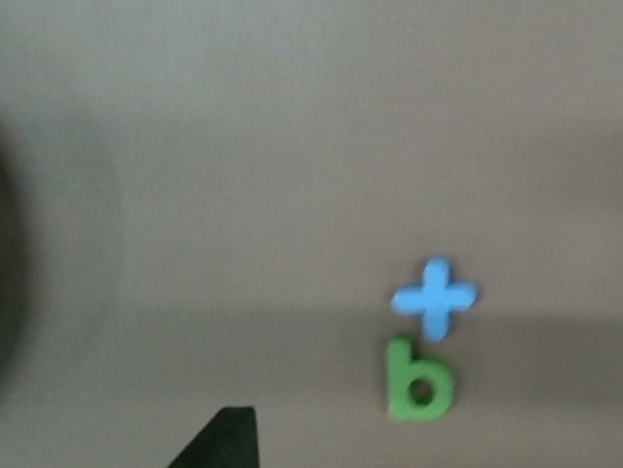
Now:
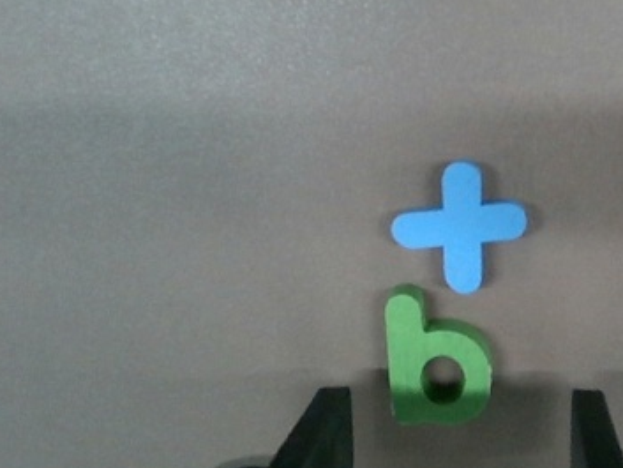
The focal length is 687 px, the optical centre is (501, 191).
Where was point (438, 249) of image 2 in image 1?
[420, 313]
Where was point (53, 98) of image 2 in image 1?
[178, 213]
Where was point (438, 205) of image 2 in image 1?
[421, 284]
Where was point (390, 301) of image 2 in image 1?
[391, 343]
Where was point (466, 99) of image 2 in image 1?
[440, 220]
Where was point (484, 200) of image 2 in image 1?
[450, 281]
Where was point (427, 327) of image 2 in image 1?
[412, 360]
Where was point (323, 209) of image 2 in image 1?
[348, 285]
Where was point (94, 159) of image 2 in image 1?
[202, 251]
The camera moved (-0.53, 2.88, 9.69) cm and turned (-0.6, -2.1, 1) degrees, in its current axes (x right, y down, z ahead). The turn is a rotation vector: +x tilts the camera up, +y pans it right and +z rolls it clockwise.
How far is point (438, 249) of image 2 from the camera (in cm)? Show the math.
Same point in image 1: (420, 313)
Lens distortion: small
With the camera's turn undone = (420, 313) rotated by (0.6, 2.1, -1) degrees = (448, 306)
Parallax in y = 306 - 249 = 57 px
Pixels from centre = 306 - 191 = 115 px
Depth = (focal length × move down - pixels from centre × move ahead) / parallax = (687 × 2.88 - 115 × 9.69) / 57 = (1978.56 - 1114.35) / 57 = 864.21 / 57 = 15.2 cm
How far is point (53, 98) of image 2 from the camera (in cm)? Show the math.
Same point in image 1: (178, 213)
Lens distortion: small
With the camera's turn undone = (178, 213) rotated by (0.6, 2.1, -1) degrees = (209, 211)
Parallax in x = 209 - 53 = 156 px
Pixels from centre = 209 - 501 = -292 px
Depth = (focal length × move right - pixels from centre × move ahead) / parallax = (687 × (-0.53) - (-292) × 9.69) / 156 = (-364.11 - (-2829.48)) / 156 = 2465.37 / 156 = 15.8 cm
